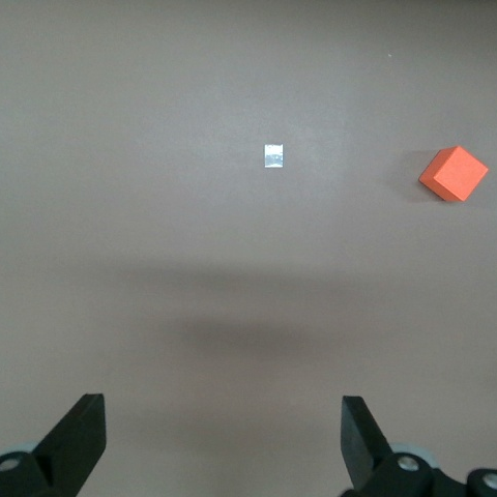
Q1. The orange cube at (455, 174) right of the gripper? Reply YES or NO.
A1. YES.

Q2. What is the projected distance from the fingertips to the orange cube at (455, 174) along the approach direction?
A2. 33.2 cm.

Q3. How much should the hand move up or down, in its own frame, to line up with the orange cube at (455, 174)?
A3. Up 12.9 cm.

